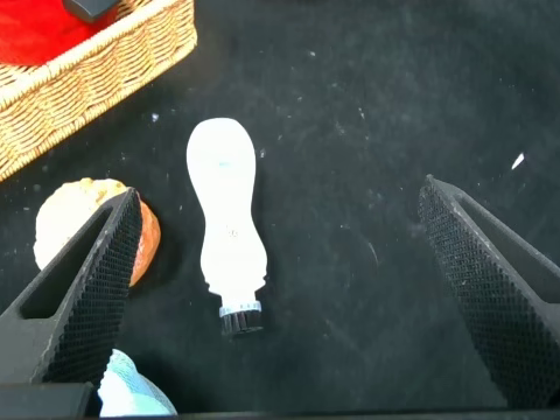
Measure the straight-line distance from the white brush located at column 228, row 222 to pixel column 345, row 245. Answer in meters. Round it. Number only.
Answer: 0.10
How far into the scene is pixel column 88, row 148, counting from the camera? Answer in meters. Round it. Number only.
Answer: 0.28
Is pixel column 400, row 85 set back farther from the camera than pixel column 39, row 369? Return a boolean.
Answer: true
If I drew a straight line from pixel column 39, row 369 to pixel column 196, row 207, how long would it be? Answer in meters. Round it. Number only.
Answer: 0.22
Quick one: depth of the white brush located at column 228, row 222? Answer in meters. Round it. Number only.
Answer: 0.24
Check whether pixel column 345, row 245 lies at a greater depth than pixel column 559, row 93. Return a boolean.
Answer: false
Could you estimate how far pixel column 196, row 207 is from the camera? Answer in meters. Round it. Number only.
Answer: 0.28
